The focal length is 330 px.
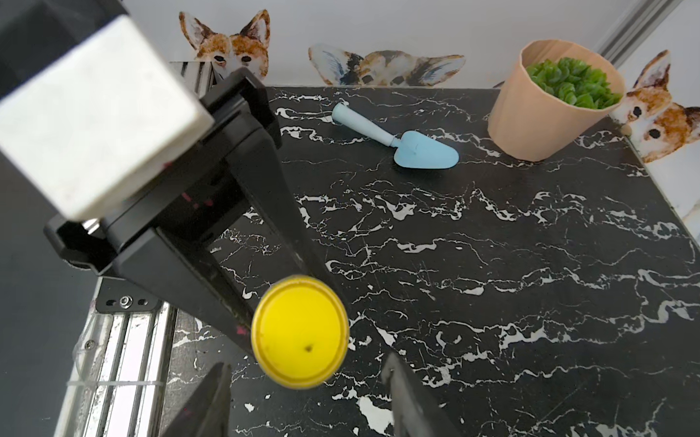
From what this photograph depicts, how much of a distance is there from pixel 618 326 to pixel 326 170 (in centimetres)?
40.4

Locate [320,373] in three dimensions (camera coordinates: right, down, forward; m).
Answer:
(-0.011, 0.049, 0.115)

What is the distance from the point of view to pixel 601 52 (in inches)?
24.72

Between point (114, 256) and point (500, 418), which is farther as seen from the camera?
point (500, 418)

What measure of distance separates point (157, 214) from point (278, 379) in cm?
7.1

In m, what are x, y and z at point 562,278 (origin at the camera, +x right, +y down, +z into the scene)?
(0.268, 0.069, 0.466)

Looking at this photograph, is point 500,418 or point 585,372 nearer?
point 500,418

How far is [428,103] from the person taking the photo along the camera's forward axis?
0.58 m

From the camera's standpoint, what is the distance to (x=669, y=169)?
58.6cm

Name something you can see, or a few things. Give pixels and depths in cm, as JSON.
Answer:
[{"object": "seated yellow lid", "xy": [298, 331], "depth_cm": 11.5}]

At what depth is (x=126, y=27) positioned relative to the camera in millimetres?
51

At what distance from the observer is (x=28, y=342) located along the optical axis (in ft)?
1.06

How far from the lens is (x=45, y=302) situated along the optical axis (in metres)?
0.34

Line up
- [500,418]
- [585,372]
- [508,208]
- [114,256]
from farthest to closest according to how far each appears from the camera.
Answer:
[508,208]
[585,372]
[500,418]
[114,256]

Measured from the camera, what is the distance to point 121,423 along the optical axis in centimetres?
31.4

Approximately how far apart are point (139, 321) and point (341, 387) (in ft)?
0.77

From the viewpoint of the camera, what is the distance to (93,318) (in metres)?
0.34

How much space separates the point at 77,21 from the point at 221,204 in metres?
0.11
